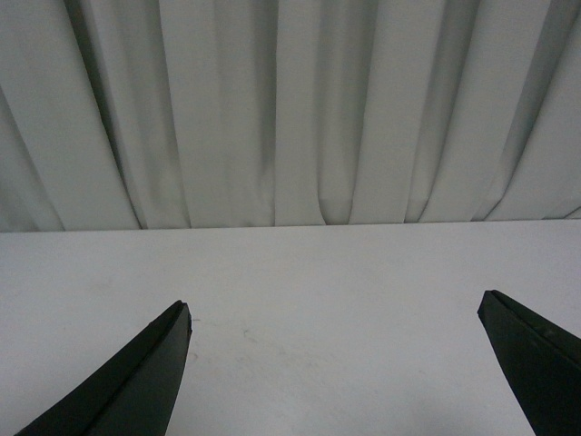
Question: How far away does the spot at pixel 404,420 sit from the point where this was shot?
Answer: about 0.339 m

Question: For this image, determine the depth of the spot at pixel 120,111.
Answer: about 0.502 m

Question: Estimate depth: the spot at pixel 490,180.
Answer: about 0.573 m

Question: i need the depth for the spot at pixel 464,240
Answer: about 0.605 m

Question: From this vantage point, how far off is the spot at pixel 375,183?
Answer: about 0.572 m

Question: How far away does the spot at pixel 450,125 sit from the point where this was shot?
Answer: about 0.518 m

